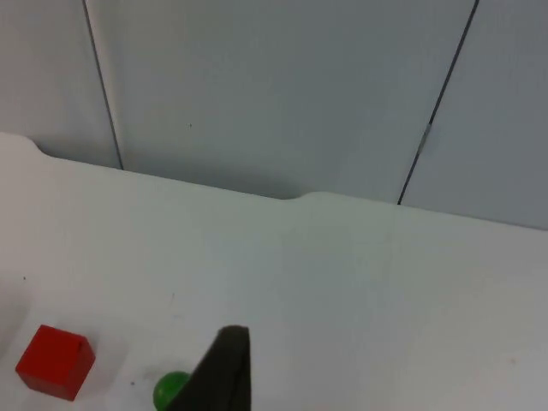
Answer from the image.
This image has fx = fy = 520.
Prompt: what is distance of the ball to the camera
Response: roughly 50.0 cm

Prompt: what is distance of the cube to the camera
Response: roughly 49.8 cm

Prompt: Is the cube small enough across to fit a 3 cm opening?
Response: no

